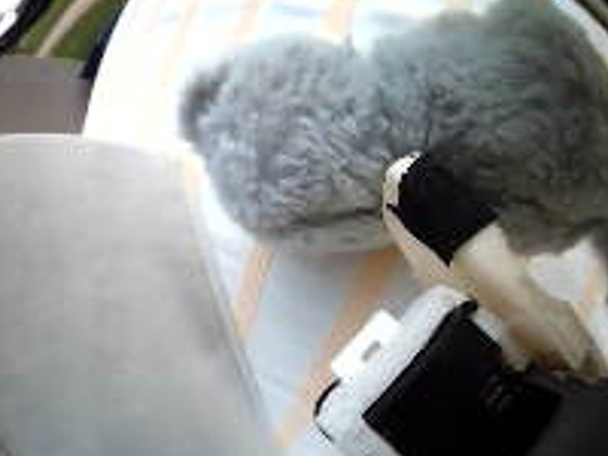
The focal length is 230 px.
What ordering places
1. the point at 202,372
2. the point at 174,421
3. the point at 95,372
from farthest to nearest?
1. the point at 202,372
2. the point at 174,421
3. the point at 95,372

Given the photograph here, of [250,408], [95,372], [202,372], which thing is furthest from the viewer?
[250,408]

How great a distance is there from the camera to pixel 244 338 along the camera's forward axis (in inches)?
5.81

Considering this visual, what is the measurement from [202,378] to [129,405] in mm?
50

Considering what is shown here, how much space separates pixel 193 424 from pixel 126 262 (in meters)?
0.099

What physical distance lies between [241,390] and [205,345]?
5.0 centimetres

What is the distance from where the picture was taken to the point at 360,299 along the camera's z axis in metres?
0.119

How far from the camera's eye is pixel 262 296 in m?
0.139

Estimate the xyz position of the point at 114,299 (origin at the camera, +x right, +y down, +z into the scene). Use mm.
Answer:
(-86, 29, 81)

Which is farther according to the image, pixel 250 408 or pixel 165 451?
pixel 250 408

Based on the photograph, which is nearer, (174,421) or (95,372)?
(95,372)

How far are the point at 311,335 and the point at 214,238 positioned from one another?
0.090 m

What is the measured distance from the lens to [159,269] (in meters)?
0.111

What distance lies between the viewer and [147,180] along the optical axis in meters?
0.119

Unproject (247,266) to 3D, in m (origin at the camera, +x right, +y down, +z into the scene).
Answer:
(-0.035, 0.023, 0.141)

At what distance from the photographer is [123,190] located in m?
0.101

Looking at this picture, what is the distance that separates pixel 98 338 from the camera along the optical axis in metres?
0.068

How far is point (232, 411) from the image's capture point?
12.2 cm

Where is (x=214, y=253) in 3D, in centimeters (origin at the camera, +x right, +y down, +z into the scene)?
(-6.1, 1.6, 15.0)

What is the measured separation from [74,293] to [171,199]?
82mm

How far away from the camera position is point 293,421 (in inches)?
5.51

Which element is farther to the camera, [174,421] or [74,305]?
[174,421]
